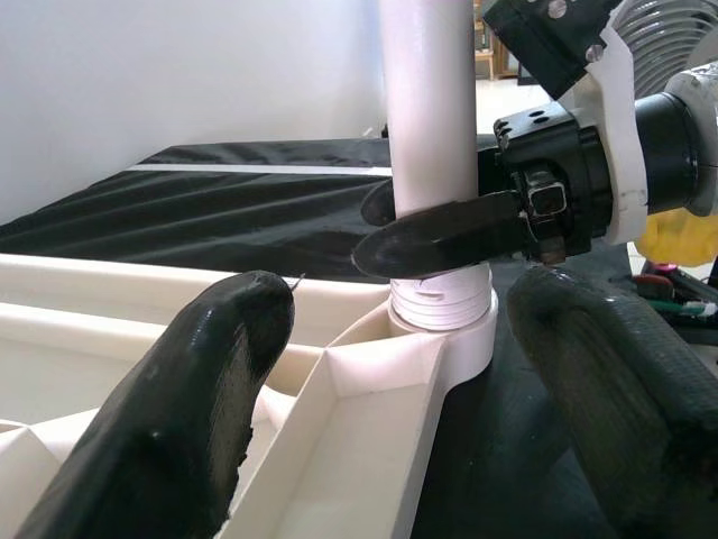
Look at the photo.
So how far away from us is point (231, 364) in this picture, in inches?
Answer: about 2.7 in
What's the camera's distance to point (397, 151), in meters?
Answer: about 0.199 m
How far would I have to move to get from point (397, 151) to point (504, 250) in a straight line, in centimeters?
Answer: about 6.3 cm
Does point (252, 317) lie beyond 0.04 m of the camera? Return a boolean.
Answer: true
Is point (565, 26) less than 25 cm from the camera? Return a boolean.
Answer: true
